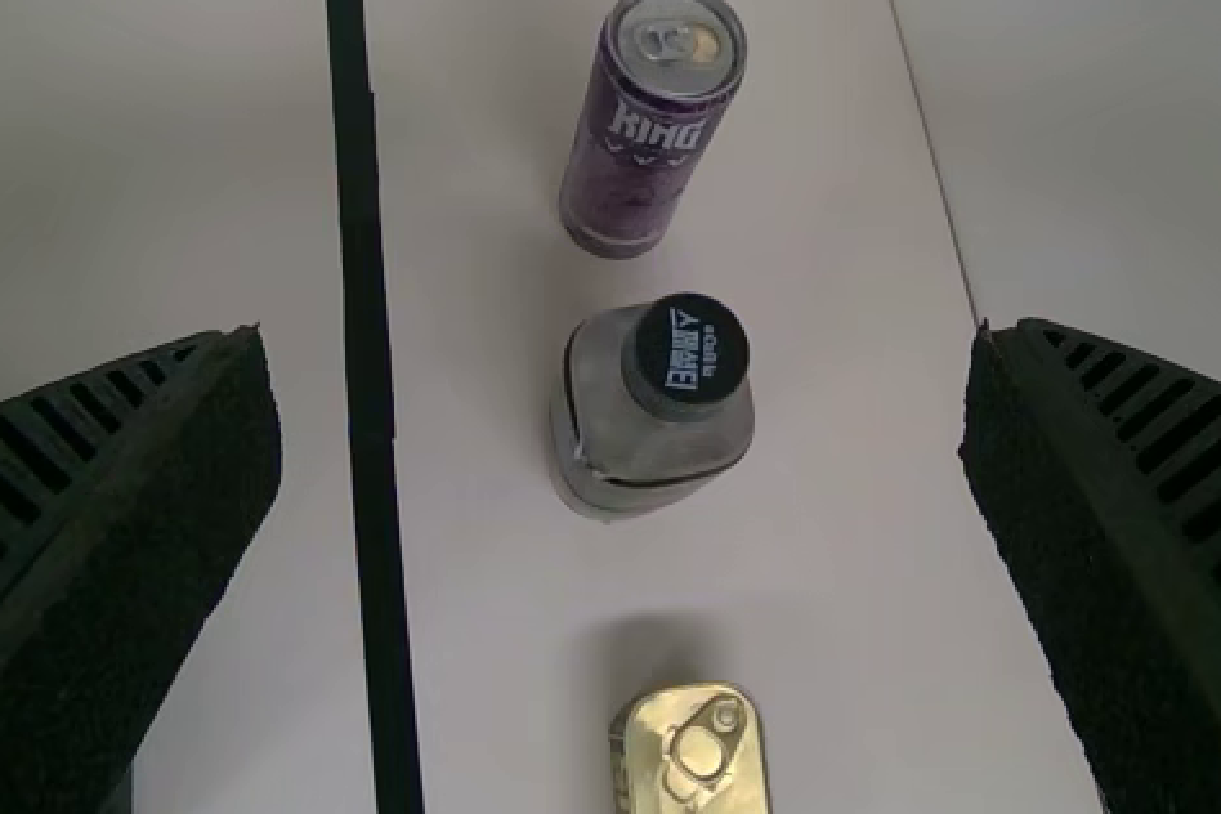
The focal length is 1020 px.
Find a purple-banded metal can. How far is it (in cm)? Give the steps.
Location: (668, 75)
Opposite edges: (585, 104), (710, 136)
Size in pixels = √((710 − 585)² + (136 − 104)²) = 129 px
Physical size ≈ 5.2 cm
Depth = focal length × physical size ÷ size in pixels = 1020 × 5.2 ÷ 129 = 41.1 cm
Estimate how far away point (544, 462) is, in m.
0.465
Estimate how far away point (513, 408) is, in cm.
47.1
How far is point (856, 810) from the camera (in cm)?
44.2
